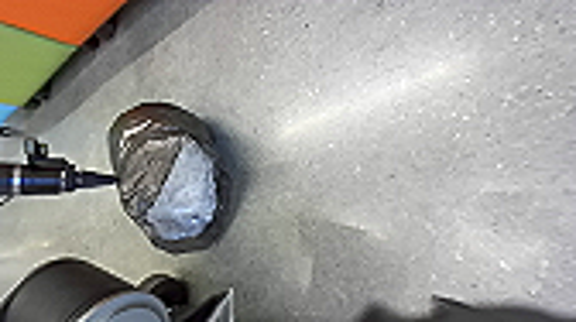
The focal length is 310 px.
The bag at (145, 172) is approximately 20 centimetres in width.
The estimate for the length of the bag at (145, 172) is 34 centimetres.
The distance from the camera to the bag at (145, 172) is 61 centimetres.
